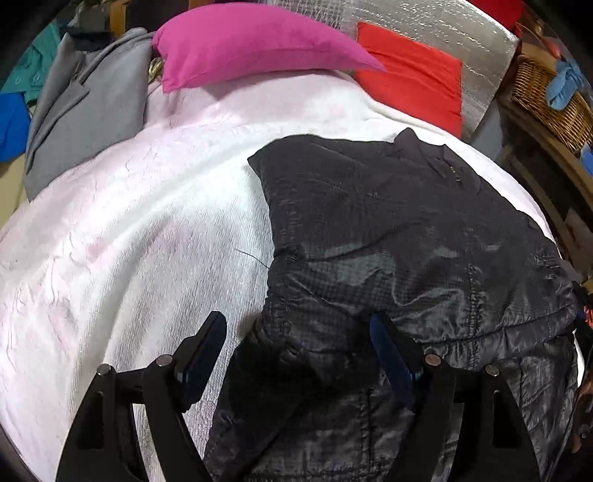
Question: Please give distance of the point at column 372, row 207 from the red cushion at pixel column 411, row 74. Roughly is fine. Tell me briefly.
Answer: Somewhere around 67 centimeters.

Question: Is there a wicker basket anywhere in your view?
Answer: Yes, there is one at the upper right.

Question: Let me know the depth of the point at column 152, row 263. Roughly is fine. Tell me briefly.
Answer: 14 centimeters, roughly.

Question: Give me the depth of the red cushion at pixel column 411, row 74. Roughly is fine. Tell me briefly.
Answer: Around 46 centimeters.

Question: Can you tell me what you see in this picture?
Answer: A black quilted garment lies on a white fabric surface in front of two black gripper hands, with a pink pillow, a red cushion and some grey cloth behind it.

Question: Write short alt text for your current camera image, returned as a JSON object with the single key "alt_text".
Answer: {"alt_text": "Two black robot grippers in front of a black quilted garment spread on white fabric, with colorful cushions behind."}

